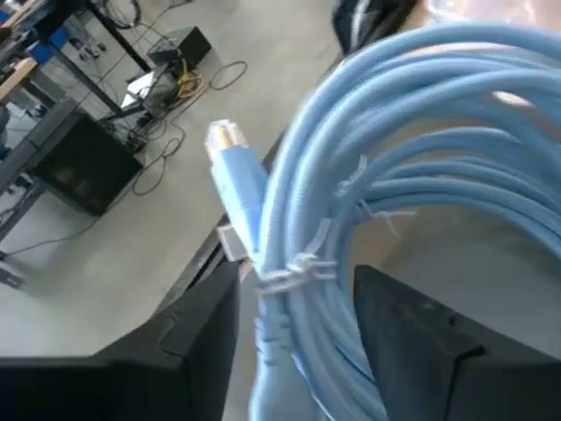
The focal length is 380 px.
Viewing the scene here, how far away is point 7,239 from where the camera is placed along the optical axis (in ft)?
9.328

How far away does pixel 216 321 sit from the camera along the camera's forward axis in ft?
0.255

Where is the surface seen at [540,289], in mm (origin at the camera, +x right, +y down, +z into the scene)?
(120, 37, 179)

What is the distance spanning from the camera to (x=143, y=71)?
3002 millimetres

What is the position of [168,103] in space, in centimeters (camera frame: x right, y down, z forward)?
(-85.8, -81.8, 285.9)

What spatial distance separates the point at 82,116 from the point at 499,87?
7.972 ft

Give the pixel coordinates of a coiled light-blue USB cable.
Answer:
(435, 152)

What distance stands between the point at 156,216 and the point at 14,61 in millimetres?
1460

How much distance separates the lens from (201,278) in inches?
11.12

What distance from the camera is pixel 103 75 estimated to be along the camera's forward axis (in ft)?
10.505

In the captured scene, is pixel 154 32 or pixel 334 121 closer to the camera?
pixel 334 121

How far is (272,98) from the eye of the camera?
7.207ft

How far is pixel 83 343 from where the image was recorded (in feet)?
5.655

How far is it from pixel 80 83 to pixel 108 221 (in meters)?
1.334

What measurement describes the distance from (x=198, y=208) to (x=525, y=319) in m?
1.806

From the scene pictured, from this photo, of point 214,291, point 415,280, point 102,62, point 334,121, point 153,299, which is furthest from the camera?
point 102,62

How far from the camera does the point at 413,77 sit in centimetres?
11.8

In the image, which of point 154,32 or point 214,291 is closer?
point 214,291

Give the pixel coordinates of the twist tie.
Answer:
[288,275]
